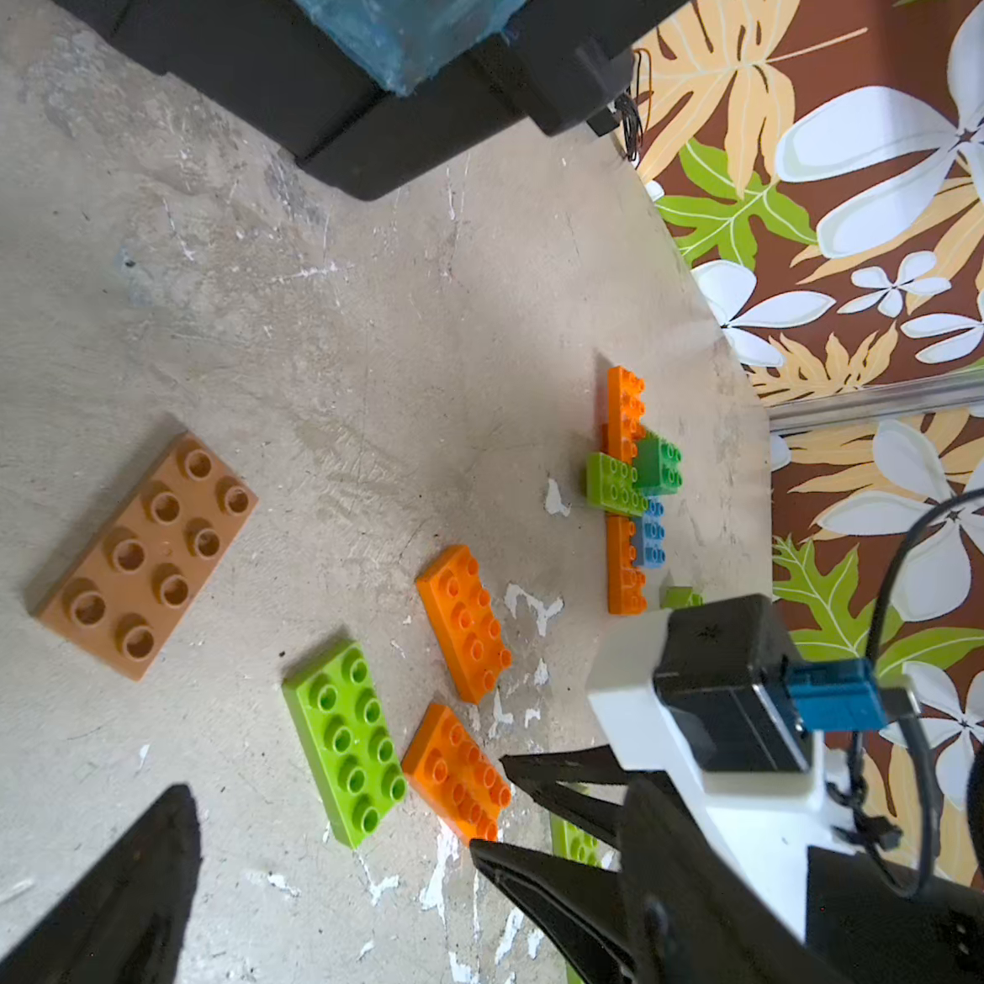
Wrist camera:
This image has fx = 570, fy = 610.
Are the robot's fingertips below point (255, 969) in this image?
no

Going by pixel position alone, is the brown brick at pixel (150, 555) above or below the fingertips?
above

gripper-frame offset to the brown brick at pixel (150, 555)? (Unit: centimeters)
7.6 centimetres to the left / 0.0 centimetres up / 7.6 centimetres forward

